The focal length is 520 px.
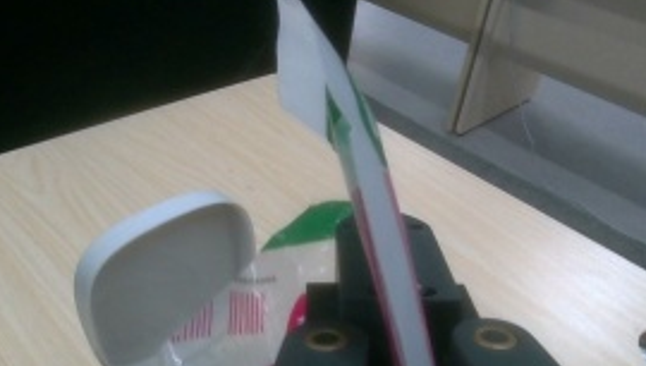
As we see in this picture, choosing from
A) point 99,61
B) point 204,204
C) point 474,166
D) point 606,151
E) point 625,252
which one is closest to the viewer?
point 204,204

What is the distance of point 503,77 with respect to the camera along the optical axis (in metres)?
1.800

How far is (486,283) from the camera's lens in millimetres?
429

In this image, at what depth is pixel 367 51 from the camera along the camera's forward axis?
231.6 centimetres

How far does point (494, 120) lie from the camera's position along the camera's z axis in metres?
1.949

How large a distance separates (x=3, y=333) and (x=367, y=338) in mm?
360

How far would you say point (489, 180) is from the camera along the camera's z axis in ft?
5.345

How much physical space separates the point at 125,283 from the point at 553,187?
5.468 ft

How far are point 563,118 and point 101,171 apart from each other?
193.1 centimetres

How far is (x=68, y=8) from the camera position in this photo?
2.687 feet

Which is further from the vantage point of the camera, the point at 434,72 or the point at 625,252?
the point at 434,72

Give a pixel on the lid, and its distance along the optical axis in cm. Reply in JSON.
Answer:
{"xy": [163, 278], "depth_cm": 20.1}

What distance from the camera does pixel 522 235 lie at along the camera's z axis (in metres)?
0.484

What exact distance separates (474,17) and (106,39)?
1116mm

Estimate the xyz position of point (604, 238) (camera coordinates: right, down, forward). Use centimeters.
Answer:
(80.3, 15.8, 146.1)

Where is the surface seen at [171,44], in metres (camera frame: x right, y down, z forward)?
(-0.279, -0.254, 0.978)

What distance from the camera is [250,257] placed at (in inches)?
9.33

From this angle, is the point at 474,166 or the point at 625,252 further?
the point at 474,166
